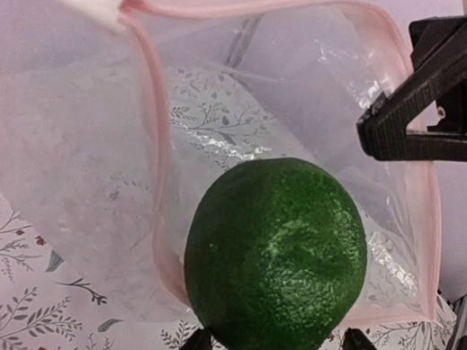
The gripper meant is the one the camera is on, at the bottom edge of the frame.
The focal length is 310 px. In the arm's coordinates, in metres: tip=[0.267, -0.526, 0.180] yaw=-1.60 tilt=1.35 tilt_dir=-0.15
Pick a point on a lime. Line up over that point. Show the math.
Lime: at (275, 264)
Going straight down, the gripper lands at: (278, 342)
Offset right in the image: about -0.015 m
Offset up in the image: about 0.011 m
Image right, in the arm's axes = (cos(yaw), sin(yaw)) = (cos(-1.60), sin(-1.60)) = (-0.029, -1.000)
Image up, in the arm's axes = (-sin(yaw), cos(yaw)) = (1.000, -0.029)
Move = offset right * image right + offset up * image up = -0.015 * (-0.029, -1.000) + 0.011 * (1.000, -0.029) = (0.011, 0.015) m
Target = tip + move = (0.267, -0.526) + (0.011, 0.015) = (0.278, -0.511) m
Length of the move = sqrt(0.011^2 + 0.015^2) = 0.019 m
Lined up before the move (within 0.02 m)? 0.019 < 0.02, so yes
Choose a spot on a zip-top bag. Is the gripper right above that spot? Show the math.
Zip-top bag: at (83, 156)
Going straight down, the gripper lands at: (278, 342)
Offset right in the image: about -0.171 m
Offset up in the image: about 0.227 m
Image right, in the arm's axes = (cos(yaw), sin(yaw)) = (cos(-1.60), sin(-1.60)) = (-0.029, -1.000)
Image up, in the arm's axes = (-sin(yaw), cos(yaw)) = (1.000, -0.029)
Move = offset right * image right + offset up * image up = -0.171 * (-0.029, -1.000) + 0.227 * (1.000, -0.029) = (0.232, 0.164) m
Target = tip + move = (0.267, -0.526) + (0.232, 0.164) = (0.499, -0.362) m
Length of the move = sqrt(0.232^2 + 0.164^2) = 0.284 m
Lined up (within 0.02 m)? 0.284 >= 0.02, so no
